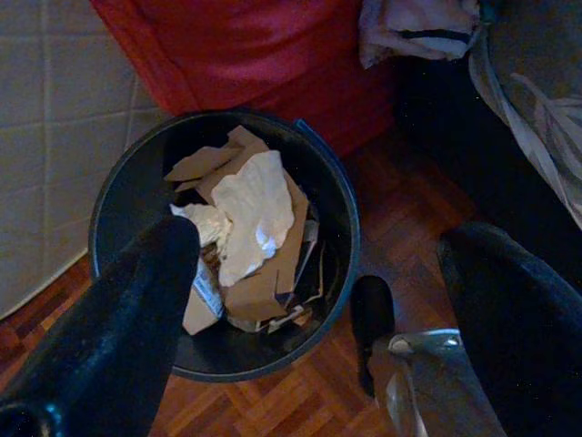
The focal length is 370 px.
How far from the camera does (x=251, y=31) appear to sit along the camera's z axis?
0.255 metres

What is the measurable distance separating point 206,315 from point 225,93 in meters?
0.227

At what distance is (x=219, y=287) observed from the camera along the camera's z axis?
0.447 metres

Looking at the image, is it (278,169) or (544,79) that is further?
(278,169)

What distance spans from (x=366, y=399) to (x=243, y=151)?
42.3cm

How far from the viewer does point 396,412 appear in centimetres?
28.8

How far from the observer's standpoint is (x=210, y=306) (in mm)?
401

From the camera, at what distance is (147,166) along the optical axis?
375mm

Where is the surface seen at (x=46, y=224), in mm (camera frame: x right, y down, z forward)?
(-310, 8, 453)

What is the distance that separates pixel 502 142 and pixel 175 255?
0.414m

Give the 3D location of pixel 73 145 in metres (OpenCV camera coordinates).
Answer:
(-0.224, -0.073, 0.366)

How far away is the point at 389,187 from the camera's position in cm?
62.3

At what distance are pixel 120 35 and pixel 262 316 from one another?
289 mm

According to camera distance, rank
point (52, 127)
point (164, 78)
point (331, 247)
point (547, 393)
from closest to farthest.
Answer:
1. point (547, 393)
2. point (164, 78)
3. point (52, 127)
4. point (331, 247)

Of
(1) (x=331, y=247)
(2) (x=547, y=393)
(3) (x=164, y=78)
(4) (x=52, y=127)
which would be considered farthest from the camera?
(1) (x=331, y=247)

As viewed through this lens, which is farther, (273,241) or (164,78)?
(273,241)

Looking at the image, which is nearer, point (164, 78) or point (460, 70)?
point (164, 78)

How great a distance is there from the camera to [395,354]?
0.321 metres

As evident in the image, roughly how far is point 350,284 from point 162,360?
0.863ft

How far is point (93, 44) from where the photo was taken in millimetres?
300

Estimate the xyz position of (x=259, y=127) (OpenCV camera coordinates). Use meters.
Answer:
(-0.036, -0.089, 0.363)

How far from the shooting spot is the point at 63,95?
314 mm

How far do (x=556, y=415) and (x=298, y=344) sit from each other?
273 millimetres
